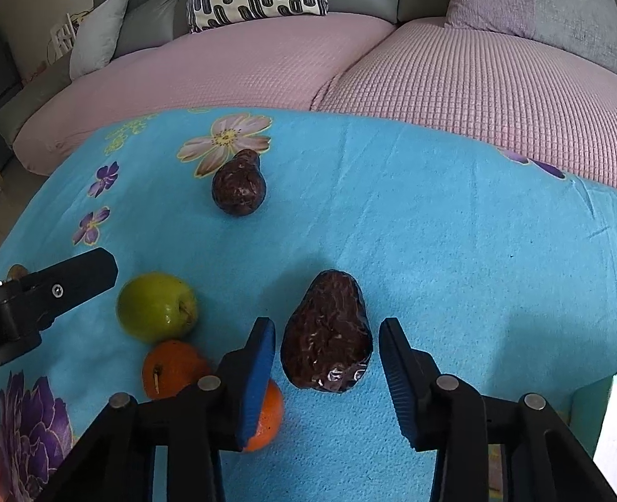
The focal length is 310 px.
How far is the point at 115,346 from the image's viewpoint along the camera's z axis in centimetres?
15.1

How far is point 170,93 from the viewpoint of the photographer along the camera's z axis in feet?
1.259

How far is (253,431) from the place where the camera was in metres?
0.075

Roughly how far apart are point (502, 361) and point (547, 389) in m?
0.030

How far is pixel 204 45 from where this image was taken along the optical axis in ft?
1.611

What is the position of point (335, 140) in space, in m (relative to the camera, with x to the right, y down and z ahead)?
(0.020, -0.082, 0.214)

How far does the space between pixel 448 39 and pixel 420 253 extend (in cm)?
41.2

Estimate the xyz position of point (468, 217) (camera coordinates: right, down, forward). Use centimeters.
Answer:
(9.2, -1.9, 15.8)

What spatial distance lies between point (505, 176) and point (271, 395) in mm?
193

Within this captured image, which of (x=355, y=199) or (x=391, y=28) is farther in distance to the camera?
(x=391, y=28)

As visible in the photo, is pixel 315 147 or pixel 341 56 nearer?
pixel 315 147

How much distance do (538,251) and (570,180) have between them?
0.293 feet

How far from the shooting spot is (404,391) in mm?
81

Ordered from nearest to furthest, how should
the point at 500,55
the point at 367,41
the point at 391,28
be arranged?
1. the point at 500,55
2. the point at 367,41
3. the point at 391,28

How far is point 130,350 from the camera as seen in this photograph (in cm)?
14.9

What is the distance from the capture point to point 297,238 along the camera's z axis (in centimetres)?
17.2

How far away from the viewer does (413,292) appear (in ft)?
0.463
